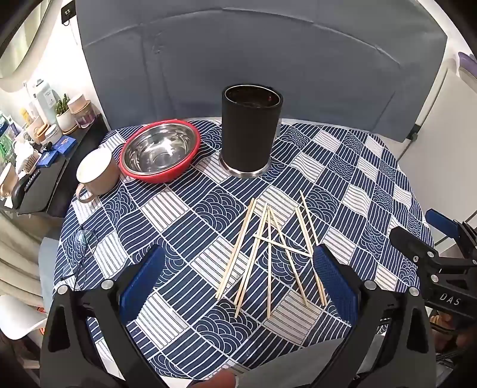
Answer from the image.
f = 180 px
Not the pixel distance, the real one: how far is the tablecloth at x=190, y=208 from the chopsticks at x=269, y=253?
Looks like 0.166 metres.
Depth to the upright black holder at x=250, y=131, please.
About 0.298 metres.
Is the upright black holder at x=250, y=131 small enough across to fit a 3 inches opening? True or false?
false
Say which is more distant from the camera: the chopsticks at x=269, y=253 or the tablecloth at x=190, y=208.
The tablecloth is further.
